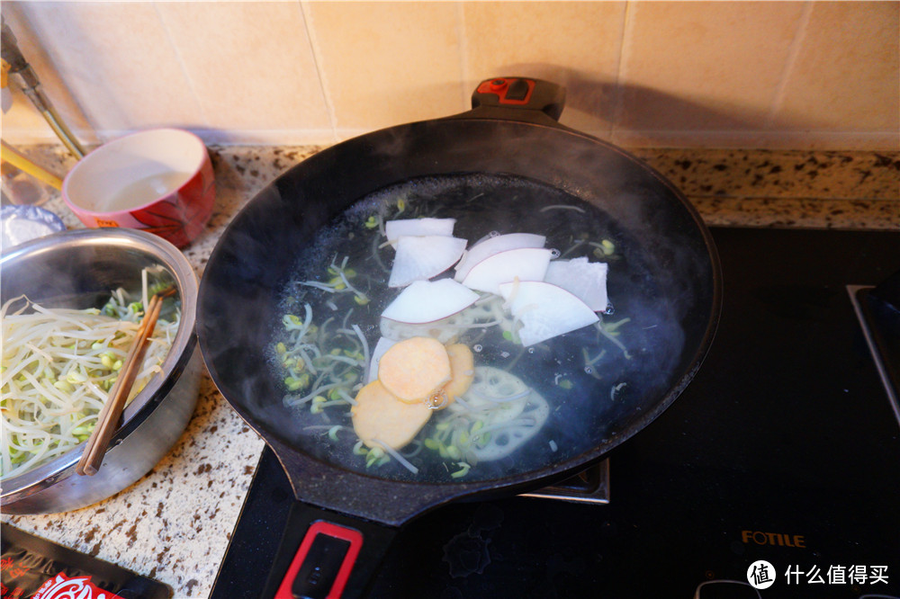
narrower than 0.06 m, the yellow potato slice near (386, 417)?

yes

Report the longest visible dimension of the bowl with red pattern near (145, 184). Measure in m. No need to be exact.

0.12

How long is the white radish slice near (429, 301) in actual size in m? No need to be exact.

0.06

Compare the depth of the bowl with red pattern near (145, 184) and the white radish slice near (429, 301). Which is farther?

bowl with red pattern

